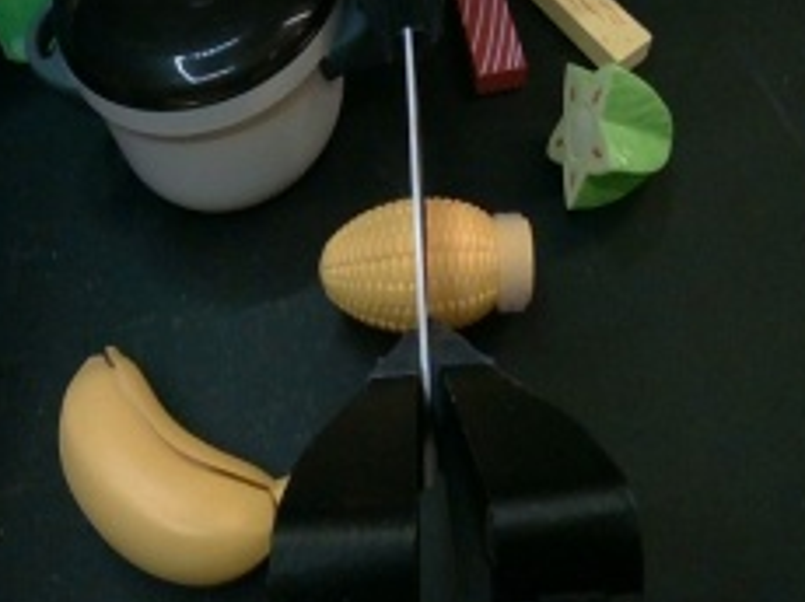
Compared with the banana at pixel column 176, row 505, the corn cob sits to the right in the photo.
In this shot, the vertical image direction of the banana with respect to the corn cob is down.
